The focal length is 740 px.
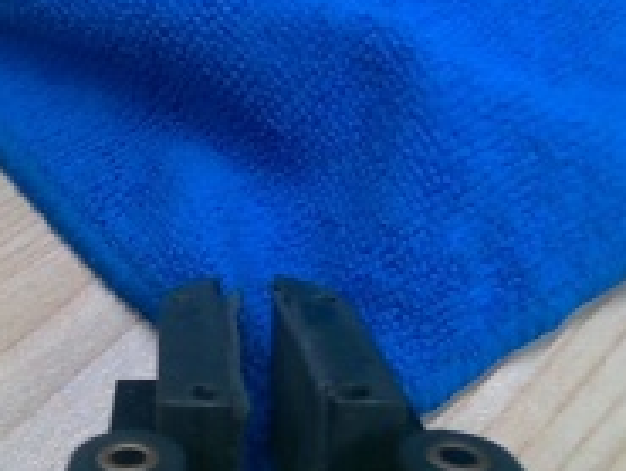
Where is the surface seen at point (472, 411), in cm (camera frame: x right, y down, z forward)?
(2.1, 2.4, 10.4)

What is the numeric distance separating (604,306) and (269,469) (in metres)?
0.059

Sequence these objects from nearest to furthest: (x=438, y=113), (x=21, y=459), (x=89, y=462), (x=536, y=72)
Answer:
(x=89, y=462) < (x=21, y=459) < (x=438, y=113) < (x=536, y=72)

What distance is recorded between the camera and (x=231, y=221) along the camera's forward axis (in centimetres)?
11.1

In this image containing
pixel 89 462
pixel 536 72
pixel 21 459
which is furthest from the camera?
pixel 536 72

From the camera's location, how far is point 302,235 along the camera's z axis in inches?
4.41

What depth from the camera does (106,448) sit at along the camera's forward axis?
6.8 cm

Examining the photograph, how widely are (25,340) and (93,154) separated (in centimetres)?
3.2

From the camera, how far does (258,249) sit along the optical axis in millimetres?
109

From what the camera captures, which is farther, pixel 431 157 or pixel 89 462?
pixel 431 157

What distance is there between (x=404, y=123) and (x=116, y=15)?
4.8 cm

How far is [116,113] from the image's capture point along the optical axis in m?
0.123

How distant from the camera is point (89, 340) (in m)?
0.112

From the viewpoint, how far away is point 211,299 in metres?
0.094

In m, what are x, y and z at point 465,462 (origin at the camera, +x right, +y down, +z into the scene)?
(0.015, 0.022, 0.074)

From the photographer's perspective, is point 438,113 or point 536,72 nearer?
point 438,113

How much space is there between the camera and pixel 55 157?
11.5cm

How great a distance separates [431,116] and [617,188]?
0.098 ft

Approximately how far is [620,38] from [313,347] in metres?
0.106

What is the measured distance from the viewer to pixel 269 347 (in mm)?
98

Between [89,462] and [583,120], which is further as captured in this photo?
[583,120]

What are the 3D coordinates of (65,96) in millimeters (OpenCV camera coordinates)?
(-43, -24, 124)

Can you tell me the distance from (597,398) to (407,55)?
6.1 centimetres
